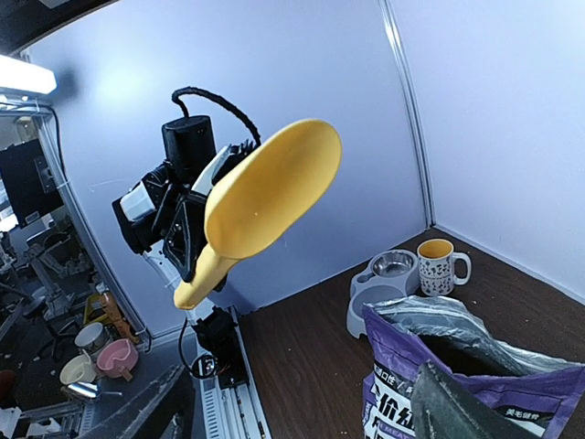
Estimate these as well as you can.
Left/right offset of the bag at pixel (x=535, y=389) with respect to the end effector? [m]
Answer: Should be 0.20 metres to the right.
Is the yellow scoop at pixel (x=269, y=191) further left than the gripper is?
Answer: yes
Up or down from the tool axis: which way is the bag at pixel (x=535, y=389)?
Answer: To aim directly at the bag at pixel (x=535, y=389), the end effector must shift, in its own frame, down.
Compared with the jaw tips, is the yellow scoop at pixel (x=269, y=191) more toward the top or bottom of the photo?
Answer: The yellow scoop at pixel (x=269, y=191) is closer to the top edge than the jaw tips.
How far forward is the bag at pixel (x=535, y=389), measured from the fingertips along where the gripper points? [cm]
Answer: Close to 4 centimetres.
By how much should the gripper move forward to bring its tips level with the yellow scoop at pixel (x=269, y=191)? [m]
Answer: The yellow scoop at pixel (x=269, y=191) is 0.12 metres ahead.
